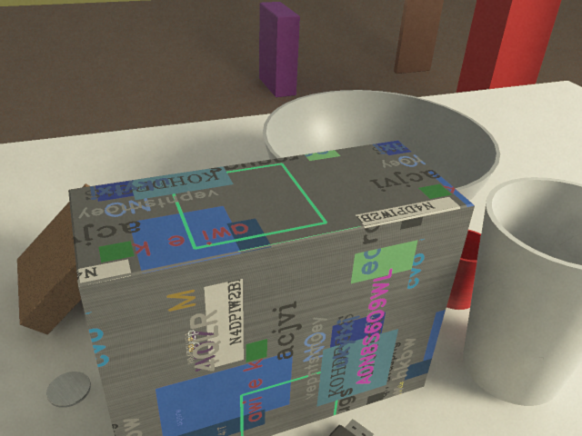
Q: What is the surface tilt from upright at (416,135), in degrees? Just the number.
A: 33
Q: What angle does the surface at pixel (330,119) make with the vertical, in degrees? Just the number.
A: 25
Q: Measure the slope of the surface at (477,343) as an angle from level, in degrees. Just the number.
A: 84
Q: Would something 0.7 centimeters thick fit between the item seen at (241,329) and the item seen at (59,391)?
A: yes
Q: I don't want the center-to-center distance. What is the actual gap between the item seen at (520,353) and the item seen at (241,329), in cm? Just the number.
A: 1.9
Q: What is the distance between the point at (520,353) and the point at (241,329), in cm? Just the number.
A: 15.5
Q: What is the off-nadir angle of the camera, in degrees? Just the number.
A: 55
